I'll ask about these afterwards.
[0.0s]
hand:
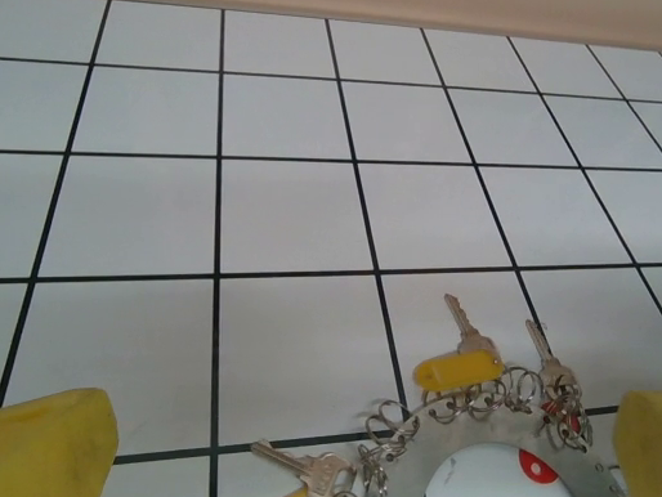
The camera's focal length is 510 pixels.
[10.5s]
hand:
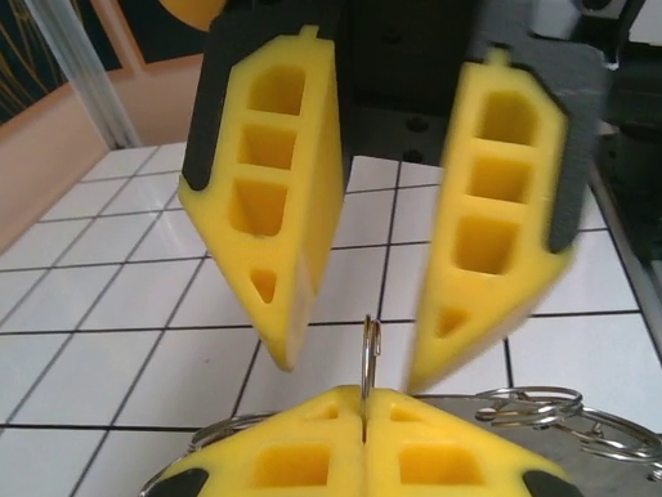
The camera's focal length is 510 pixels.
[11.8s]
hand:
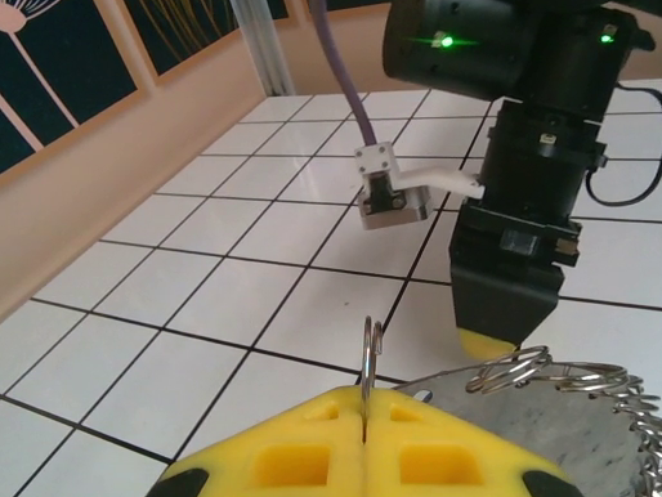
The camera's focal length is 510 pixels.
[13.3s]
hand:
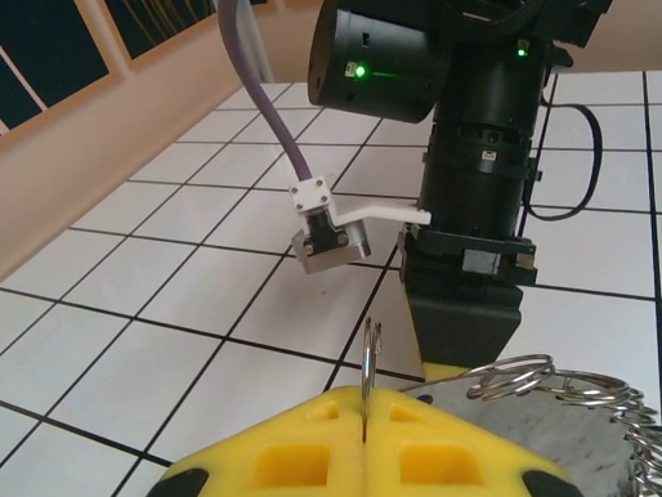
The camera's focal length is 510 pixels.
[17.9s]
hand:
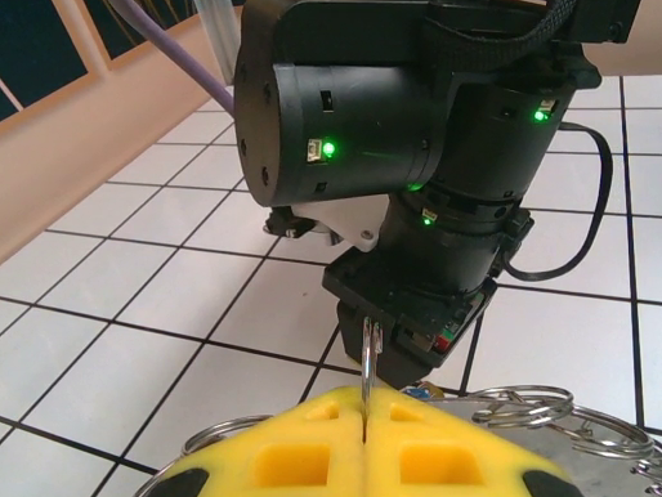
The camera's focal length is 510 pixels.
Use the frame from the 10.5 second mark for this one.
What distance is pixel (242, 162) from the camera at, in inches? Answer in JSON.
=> {"value_in": 4.1}
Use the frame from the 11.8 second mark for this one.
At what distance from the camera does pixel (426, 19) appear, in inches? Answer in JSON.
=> {"value_in": 8.7}
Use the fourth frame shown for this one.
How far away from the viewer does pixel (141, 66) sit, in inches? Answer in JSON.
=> {"value_in": 28.4}
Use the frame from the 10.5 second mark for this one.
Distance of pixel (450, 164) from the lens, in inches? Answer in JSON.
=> {"value_in": 3.7}
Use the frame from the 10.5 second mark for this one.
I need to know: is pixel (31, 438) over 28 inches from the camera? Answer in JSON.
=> {"value": false}
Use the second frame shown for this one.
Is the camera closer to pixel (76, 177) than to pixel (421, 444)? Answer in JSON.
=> {"value": false}
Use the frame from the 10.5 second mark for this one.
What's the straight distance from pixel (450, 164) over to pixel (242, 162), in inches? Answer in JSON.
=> {"value_in": 1.6}
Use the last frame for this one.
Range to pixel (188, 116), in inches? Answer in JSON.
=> {"value_in": 31.9}
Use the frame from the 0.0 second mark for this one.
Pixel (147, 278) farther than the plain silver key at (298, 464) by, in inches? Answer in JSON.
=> {"value_in": 1.9}
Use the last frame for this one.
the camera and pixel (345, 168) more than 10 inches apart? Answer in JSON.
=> {"value": false}
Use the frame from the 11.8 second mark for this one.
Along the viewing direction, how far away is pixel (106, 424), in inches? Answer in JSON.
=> {"value_in": 15.6}
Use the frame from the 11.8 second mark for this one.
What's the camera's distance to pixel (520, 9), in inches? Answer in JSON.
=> {"value_in": 8.9}
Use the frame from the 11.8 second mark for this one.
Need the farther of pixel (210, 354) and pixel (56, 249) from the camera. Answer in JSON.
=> {"value": "pixel (56, 249)"}
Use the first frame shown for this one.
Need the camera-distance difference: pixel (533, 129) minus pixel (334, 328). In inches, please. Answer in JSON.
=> {"value_in": 5.6}
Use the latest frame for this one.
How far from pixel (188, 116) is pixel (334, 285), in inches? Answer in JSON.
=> {"value_in": 25.9}
